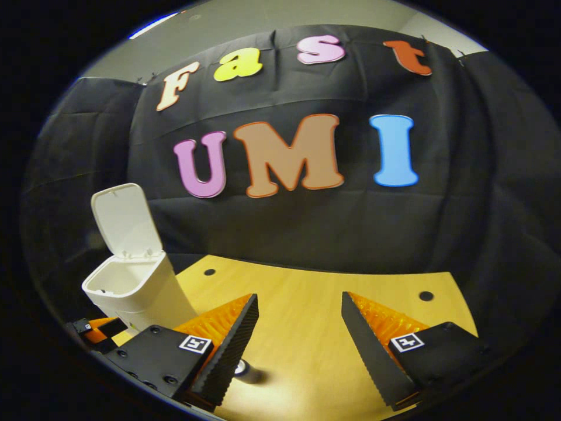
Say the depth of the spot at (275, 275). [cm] Roughly 72.5 centimeters.
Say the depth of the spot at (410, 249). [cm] Roughly 62.9 centimeters.
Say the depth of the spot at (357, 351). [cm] Roughly 30.4 centimeters.
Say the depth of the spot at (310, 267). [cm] Roughly 76.4 centimeters.
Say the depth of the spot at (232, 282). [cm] Roughly 69.0 centimeters.
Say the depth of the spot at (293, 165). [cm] Roughly 66.8 centimeters.
